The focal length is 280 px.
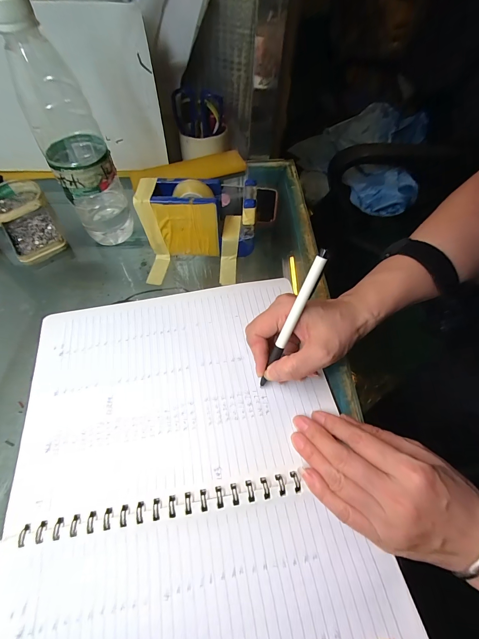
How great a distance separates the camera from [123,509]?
0.718ft

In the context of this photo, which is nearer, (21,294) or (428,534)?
(428,534)

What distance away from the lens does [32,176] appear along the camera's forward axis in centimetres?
46.3

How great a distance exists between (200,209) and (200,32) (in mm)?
290

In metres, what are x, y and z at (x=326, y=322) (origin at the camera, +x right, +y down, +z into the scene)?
(0.073, 0.002, 0.248)

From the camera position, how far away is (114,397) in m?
0.27

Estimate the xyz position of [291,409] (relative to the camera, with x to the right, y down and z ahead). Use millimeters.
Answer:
(47, 83, 269)

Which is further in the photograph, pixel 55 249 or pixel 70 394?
pixel 55 249

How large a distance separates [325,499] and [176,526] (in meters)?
0.11

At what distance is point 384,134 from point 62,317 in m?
1.16

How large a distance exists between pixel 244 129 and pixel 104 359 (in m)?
0.47

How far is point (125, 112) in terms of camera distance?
403 mm

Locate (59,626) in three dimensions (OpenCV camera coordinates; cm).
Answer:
(-12.2, 20.7, 18.4)

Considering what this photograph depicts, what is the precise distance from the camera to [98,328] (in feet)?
1.00

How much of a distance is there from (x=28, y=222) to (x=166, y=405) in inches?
13.77

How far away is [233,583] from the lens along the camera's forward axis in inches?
7.93

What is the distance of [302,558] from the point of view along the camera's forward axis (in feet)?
0.70

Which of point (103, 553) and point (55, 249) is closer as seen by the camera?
point (103, 553)

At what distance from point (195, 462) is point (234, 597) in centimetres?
9.0

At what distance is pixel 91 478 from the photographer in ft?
0.76

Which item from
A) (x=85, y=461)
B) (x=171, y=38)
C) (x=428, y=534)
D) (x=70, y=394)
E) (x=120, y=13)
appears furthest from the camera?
(x=171, y=38)

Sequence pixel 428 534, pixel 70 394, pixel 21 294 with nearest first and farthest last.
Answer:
pixel 428 534 < pixel 70 394 < pixel 21 294

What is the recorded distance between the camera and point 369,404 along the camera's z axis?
513 millimetres
